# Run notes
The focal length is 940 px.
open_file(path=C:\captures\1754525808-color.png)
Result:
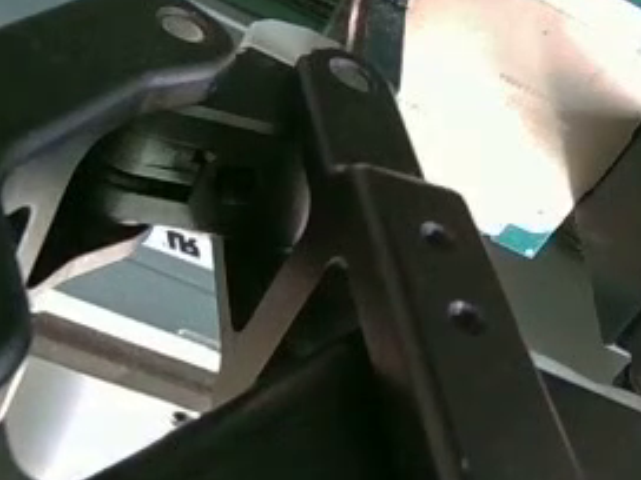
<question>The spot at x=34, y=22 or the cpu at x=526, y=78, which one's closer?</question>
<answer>The spot at x=34, y=22</answer>
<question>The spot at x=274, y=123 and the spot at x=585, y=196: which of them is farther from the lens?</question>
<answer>The spot at x=585, y=196</answer>
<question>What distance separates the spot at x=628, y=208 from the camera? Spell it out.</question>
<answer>Fourteen centimetres</answer>
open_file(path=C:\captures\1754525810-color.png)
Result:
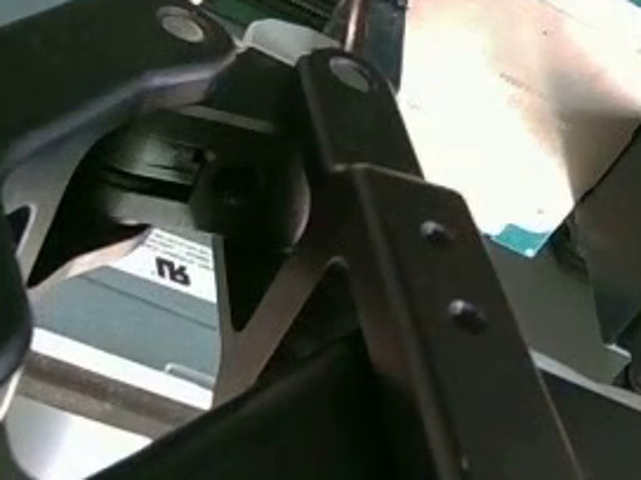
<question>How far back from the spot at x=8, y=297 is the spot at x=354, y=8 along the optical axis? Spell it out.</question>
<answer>Six centimetres</answer>
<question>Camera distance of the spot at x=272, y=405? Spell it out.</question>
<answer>Seven centimetres</answer>
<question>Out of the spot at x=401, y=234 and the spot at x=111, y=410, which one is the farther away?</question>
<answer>The spot at x=111, y=410</answer>
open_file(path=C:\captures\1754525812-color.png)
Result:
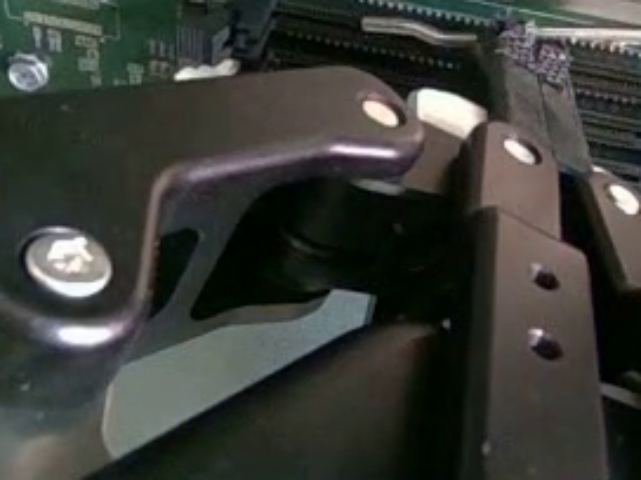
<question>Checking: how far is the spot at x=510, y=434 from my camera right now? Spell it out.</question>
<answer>Seven centimetres</answer>
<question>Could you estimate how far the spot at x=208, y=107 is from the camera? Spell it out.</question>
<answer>Ten centimetres</answer>
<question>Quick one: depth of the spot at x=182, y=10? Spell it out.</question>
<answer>Seventeen centimetres</answer>
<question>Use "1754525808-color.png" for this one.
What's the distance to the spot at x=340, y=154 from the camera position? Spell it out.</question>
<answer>Ten centimetres</answer>
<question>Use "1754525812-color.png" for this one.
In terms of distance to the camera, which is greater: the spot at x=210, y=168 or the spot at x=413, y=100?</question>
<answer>The spot at x=413, y=100</answer>
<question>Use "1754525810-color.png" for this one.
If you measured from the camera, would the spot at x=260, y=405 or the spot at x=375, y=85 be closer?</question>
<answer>The spot at x=260, y=405</answer>
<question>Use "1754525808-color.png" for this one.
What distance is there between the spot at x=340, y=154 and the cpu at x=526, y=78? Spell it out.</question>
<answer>Six centimetres</answer>
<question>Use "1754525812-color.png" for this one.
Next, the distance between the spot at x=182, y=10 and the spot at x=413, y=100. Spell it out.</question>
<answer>Six centimetres</answer>
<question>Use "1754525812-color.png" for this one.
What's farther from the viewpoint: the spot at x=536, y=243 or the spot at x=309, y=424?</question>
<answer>The spot at x=536, y=243</answer>
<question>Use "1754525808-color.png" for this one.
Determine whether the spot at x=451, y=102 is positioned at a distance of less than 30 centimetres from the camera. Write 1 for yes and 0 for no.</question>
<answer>1</answer>
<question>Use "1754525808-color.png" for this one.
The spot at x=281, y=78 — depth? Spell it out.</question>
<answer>Eleven centimetres</answer>
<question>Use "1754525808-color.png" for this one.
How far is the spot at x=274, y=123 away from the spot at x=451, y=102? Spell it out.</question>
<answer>Five centimetres</answer>
